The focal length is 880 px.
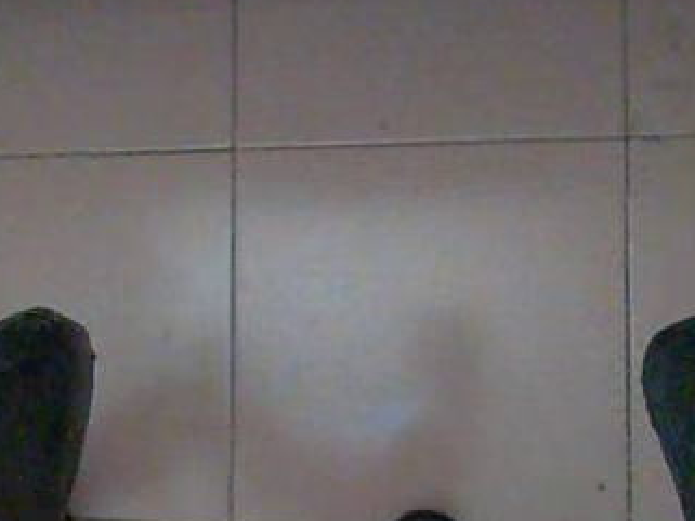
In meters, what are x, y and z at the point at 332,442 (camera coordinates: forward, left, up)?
(0.681, 0.013, -0.144)

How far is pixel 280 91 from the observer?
70.5 centimetres

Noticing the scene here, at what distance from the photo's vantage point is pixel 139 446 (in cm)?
69.5

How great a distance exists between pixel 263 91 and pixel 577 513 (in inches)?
16.10

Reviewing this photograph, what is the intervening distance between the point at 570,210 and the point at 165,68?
0.34 metres

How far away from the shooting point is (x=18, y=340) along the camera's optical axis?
3.24 inches

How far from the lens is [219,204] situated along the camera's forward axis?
0.70 meters

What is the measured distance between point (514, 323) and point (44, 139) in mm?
415

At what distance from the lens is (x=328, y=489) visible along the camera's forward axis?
67.8cm

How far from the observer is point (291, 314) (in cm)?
69.2

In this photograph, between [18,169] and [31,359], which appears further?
[18,169]

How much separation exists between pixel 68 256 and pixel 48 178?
6.9cm

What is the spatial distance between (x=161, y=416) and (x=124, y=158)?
215 mm

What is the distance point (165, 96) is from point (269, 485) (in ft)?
1.08

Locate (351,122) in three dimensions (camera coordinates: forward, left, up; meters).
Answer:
(0.698, -0.002, 0.109)

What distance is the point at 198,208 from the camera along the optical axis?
2.315 ft

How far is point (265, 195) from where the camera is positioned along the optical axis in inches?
27.58

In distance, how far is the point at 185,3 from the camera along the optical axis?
0.72 metres

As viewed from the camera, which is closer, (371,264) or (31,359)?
(31,359)

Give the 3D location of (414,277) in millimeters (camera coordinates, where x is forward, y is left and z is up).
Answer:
(684, -51, -14)

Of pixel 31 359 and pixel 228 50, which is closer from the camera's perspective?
pixel 31 359
